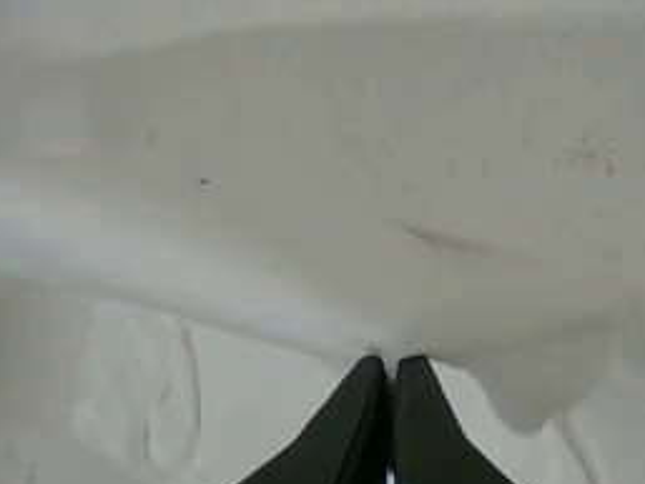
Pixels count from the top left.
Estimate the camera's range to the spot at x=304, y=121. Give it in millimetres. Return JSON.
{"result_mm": 360}
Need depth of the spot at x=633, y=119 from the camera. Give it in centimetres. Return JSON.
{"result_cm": 25.7}
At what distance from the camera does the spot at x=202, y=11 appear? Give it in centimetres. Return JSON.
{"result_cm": 40.8}
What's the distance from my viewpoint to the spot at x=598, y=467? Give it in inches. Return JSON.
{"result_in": 10.5}
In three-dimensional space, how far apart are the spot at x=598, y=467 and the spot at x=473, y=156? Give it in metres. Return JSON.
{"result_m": 0.099}
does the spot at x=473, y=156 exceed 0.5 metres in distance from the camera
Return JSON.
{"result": false}
